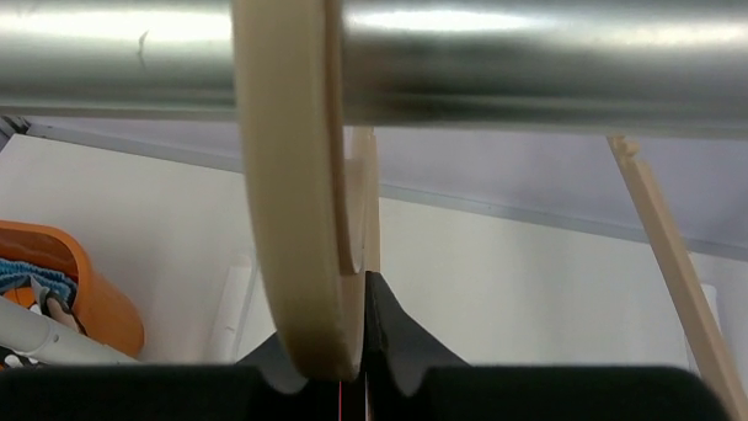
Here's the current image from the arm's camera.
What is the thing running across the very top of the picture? A shiny silver metal tube
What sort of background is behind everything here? Plain, flat white panels or surfaces with a greyish strip running along the edge.
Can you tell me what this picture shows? A shiny metal tube crosses the top of a close-up view, with a pale tan curved piece hanging in front of it, dark gripper parts along the bottom edge, and an orange container on the left against a white background.
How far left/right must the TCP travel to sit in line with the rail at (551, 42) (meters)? About 0.025 metres right, I think.
